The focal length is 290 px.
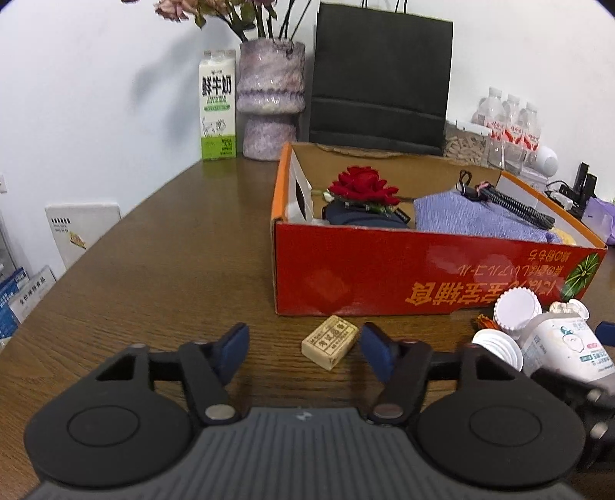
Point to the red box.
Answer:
[431, 277]

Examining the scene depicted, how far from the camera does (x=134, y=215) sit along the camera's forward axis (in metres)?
0.321

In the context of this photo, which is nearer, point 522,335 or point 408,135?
point 522,335

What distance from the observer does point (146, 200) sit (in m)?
0.360

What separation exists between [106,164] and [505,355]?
0.948 metres

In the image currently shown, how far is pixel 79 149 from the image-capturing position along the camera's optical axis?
0.636 m

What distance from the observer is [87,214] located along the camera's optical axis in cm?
75.0

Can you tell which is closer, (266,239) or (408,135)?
(266,239)

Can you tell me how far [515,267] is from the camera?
0.553 feet

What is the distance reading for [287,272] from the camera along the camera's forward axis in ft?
0.553

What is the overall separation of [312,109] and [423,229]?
342 millimetres

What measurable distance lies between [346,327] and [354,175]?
130 mm

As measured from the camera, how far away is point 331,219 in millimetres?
253

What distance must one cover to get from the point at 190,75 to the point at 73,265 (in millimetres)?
535

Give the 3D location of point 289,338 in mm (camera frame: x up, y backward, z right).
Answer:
(-52, -179, -10)

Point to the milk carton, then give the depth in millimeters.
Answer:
[217, 105], 490 millimeters

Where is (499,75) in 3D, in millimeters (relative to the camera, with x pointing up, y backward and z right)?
(433, -463, 464)

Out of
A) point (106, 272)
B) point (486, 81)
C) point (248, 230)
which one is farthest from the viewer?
point (486, 81)

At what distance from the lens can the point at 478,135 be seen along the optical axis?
464 mm

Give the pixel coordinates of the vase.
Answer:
[270, 101]
